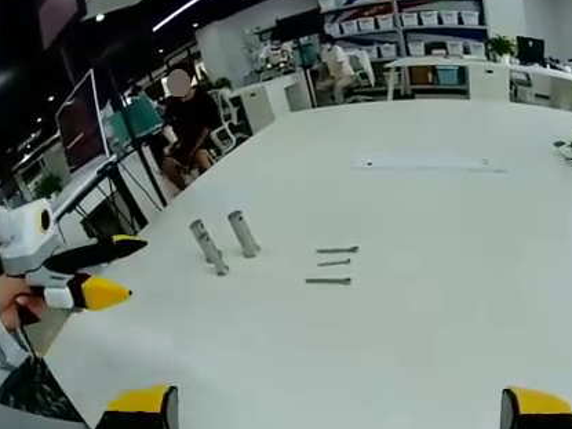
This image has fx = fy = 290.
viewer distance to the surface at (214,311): 33 cm.
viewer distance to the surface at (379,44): 444 cm.
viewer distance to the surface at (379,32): 431 cm.
